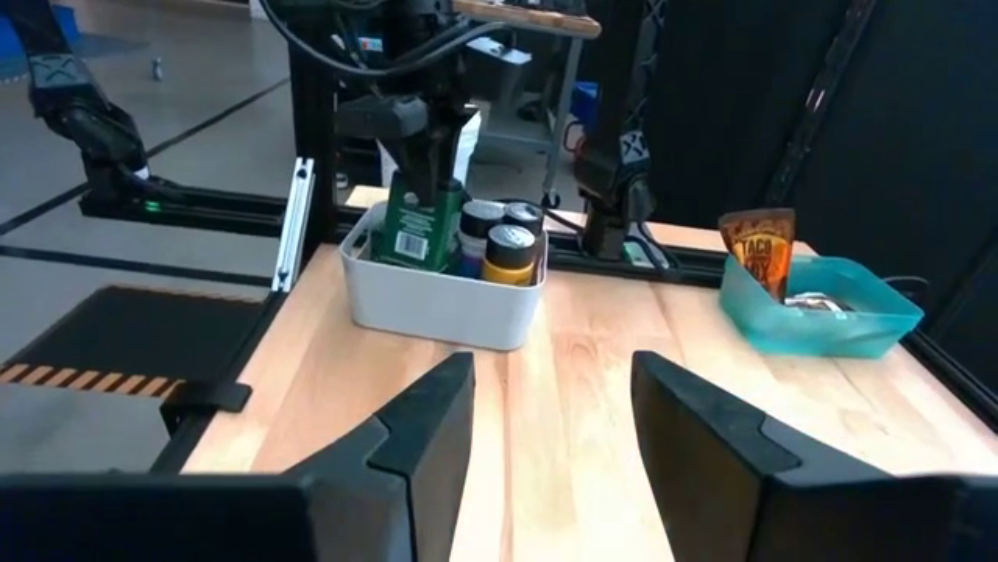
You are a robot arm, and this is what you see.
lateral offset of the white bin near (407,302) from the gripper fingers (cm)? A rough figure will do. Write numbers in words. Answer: left ten centimetres
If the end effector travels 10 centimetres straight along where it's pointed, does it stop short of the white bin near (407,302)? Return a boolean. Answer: true
